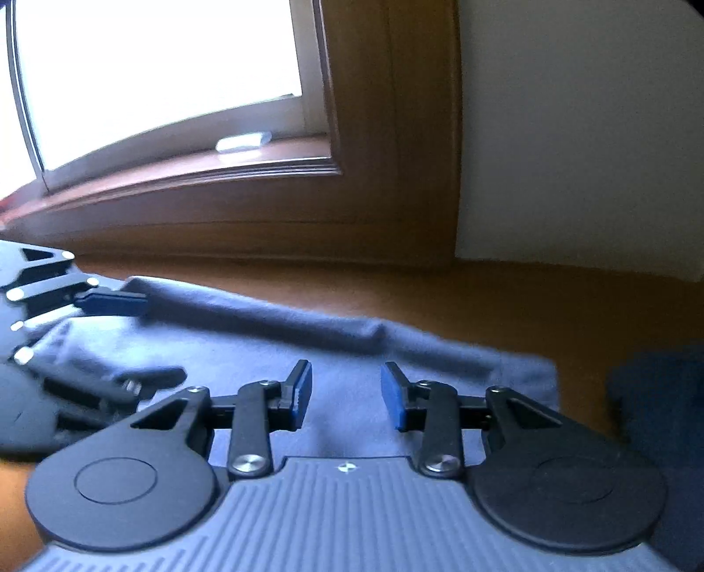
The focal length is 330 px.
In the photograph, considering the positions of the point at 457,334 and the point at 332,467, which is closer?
the point at 332,467

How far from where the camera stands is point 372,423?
157 millimetres

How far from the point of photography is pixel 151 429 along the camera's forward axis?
6.9 centimetres

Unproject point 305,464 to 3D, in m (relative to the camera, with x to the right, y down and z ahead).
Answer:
(-0.011, 0.033, 0.062)

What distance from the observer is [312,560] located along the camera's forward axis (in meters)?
0.04

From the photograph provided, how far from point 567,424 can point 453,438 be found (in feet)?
0.10

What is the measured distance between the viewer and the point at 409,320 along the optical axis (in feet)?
0.75

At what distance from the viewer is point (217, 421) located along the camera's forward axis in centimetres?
8.3

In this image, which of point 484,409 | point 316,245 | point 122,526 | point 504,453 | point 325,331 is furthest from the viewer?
point 316,245

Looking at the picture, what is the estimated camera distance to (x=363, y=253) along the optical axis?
29.6 centimetres

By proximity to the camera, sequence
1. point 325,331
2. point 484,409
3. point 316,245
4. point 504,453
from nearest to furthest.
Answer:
point 504,453
point 484,409
point 325,331
point 316,245

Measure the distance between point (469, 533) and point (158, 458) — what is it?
6.2cm

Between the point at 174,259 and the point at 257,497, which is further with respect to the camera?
the point at 174,259

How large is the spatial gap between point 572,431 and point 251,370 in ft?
0.54

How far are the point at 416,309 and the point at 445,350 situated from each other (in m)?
0.07

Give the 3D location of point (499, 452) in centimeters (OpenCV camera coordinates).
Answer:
(3.0, 3.2, 6.1)

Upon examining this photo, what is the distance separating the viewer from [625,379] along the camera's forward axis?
151 millimetres

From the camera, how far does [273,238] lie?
303 mm

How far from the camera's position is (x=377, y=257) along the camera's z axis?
0.29 metres

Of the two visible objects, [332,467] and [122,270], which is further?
[122,270]

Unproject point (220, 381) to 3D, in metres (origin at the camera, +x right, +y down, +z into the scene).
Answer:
(-0.081, 0.045, 0.177)

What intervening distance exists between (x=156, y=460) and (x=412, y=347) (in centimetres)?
14.5
